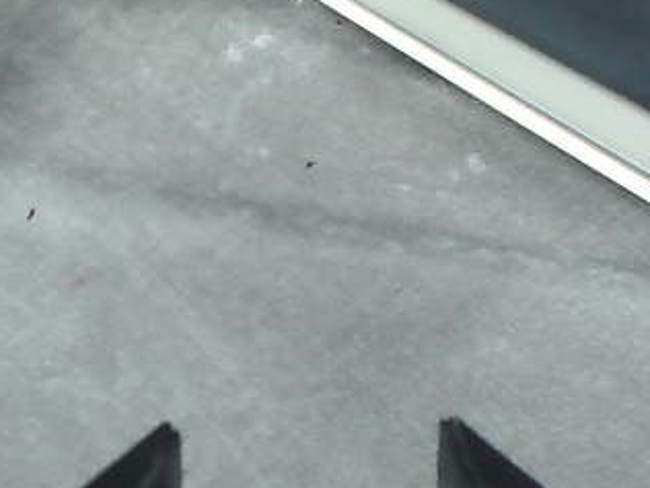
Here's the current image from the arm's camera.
In this photo, of the point at [93, 182] and the point at [367, 338], the one closer to the camera is the point at [367, 338].
The point at [309, 141] is at a depth of 15.7 in.
Of the point at [461, 7] and the point at [381, 89], the one in front from the camera's view is the point at [461, 7].
